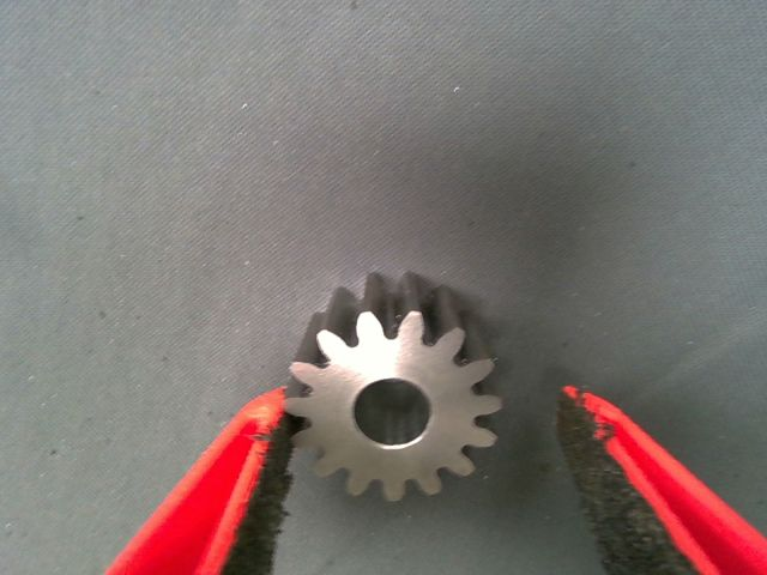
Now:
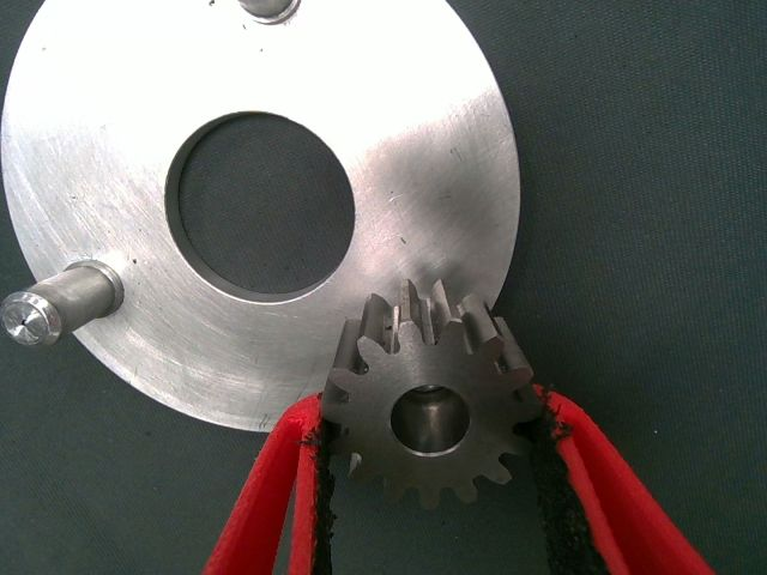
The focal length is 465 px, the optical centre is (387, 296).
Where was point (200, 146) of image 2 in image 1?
out of view
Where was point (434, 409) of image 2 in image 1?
moved
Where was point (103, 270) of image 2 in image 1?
out of view
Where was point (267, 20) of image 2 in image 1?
out of view
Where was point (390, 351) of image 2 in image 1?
moved
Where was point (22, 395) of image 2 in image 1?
out of view
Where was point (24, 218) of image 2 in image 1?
out of view
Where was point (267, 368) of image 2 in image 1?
out of view
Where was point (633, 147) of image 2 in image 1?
out of view
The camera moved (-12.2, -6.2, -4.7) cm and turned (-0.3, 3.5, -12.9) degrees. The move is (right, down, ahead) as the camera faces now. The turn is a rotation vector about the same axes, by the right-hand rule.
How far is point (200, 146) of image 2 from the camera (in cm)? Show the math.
Match in image 1: out of view, so can't triangulate
Depth ≈ 12.1 cm
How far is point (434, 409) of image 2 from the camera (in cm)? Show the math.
Match in image 1: it moved, so can't triangulate
Depth ≈ 9.4 cm
